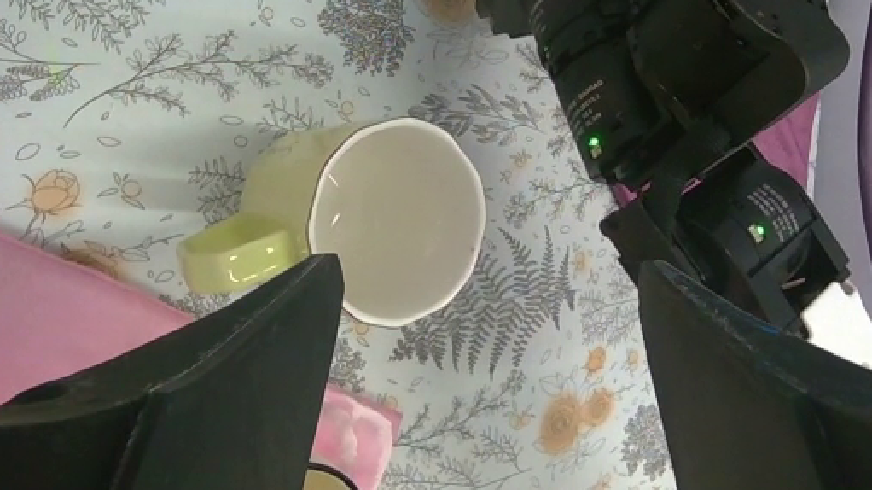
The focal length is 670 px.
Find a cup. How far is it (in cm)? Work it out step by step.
Location: (388, 193)
Opposite edges: (243, 194), (480, 237)
Size in the image = sqrt((480 - 243)^2 + (237 - 194)^2) = 241 px
Physical size ≈ 11.3 cm
Depth = focal length * physical size / size in the image = 670 * 11.3 / 241 = 31.4 cm
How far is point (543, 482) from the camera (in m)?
0.485
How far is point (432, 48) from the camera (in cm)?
40.6
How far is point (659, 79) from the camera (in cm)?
26.6
